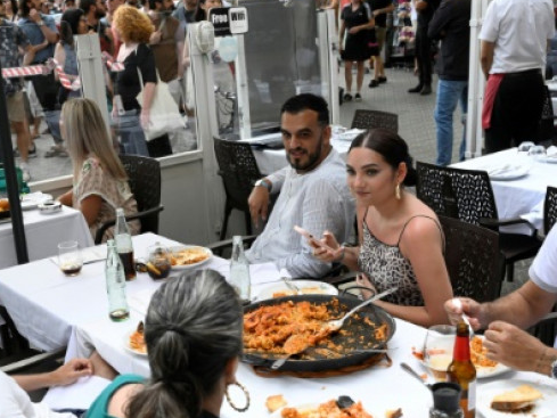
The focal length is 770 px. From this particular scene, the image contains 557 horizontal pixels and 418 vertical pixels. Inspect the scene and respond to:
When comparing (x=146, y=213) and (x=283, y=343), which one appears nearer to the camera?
(x=283, y=343)

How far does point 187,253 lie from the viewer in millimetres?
3873

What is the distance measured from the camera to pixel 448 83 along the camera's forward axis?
830 centimetres

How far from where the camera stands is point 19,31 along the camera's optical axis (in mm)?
7609

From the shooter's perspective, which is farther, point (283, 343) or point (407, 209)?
point (407, 209)

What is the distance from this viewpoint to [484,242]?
11.3ft

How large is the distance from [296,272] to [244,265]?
2.05 ft

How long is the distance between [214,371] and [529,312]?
5.56 ft

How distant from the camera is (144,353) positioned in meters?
2.75

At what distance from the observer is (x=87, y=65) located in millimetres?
5792

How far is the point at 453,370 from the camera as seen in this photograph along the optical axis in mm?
2194

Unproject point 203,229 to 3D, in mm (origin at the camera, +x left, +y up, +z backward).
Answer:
(650, -177, -6560)

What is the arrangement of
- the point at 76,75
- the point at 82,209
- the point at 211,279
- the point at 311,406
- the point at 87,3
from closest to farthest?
the point at 211,279, the point at 311,406, the point at 82,209, the point at 76,75, the point at 87,3

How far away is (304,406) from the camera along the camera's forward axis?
2.32m

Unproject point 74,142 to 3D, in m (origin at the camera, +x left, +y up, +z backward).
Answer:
(1.28, 0.42, -4.74)

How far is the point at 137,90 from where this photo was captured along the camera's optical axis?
6410 mm

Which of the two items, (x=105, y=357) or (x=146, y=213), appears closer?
(x=105, y=357)

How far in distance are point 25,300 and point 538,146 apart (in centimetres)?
378

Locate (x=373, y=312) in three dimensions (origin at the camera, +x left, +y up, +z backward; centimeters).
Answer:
(-35, -38, -286)

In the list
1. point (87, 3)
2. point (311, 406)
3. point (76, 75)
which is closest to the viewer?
point (311, 406)

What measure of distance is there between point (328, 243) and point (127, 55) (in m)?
3.83

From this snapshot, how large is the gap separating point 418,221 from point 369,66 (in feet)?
50.0

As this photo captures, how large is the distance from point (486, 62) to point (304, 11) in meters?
1.82
